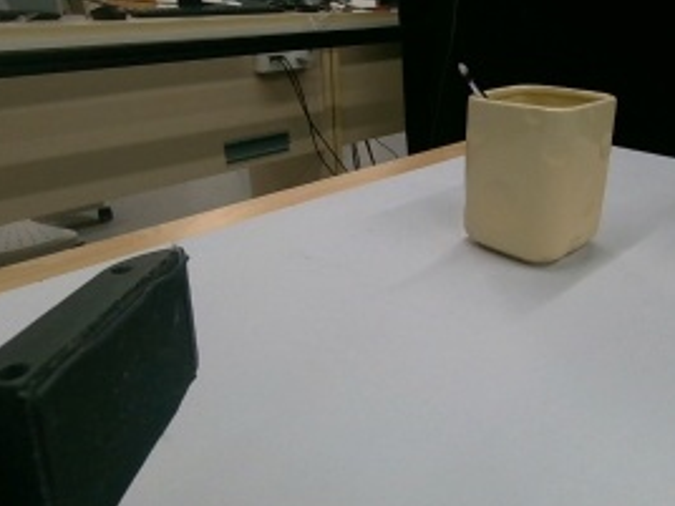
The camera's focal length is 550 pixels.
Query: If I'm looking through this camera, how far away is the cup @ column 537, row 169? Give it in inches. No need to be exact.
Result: 13in from the camera.
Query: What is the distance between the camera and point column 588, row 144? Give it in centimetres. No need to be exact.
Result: Roughly 34cm from the viewpoint.
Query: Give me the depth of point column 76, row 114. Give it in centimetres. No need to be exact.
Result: Roughly 134cm from the viewpoint.
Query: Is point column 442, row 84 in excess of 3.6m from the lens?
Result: nope
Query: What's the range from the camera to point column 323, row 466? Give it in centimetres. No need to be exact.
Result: The camera is 23cm from point column 323, row 466.
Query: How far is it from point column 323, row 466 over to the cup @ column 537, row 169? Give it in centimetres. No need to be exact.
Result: It comes to 22cm.
